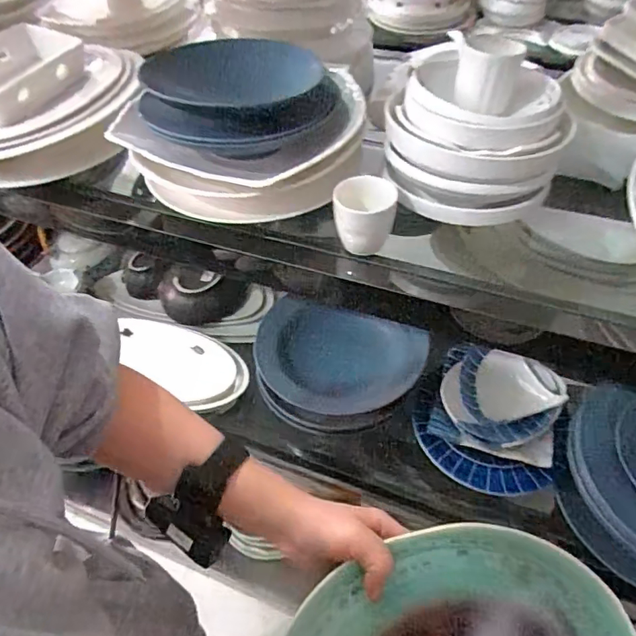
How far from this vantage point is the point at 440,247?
103.2cm

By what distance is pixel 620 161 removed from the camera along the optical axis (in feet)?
2.07

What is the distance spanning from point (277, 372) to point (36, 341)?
521 millimetres

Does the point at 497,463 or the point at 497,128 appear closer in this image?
the point at 497,128

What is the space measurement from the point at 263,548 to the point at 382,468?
492 mm

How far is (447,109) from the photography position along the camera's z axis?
1.653 feet

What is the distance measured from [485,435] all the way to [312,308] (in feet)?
1.12

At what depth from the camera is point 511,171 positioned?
50.7 cm

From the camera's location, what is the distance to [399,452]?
0.74 m

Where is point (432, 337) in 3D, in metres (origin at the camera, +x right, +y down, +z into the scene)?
(0.182, 0.032, 0.794)

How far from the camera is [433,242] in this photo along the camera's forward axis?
1.03 m

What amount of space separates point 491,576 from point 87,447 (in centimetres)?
30.9

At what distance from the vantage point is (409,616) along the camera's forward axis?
36.0cm

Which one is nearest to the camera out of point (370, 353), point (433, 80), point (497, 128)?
point (497, 128)

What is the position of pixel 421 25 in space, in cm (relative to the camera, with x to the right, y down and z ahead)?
(38.1, -107.1, 183.2)

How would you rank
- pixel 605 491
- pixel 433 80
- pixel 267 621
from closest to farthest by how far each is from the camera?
pixel 433 80 < pixel 605 491 < pixel 267 621

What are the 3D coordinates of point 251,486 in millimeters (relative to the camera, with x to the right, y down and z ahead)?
(-51, 127, 377)

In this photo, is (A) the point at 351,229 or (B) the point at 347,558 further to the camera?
(A) the point at 351,229

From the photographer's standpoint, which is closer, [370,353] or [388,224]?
[388,224]

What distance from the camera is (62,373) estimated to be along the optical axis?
11.96 inches

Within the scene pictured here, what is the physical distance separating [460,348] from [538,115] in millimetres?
371

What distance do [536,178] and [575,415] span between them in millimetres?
342

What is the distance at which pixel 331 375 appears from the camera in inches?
30.67
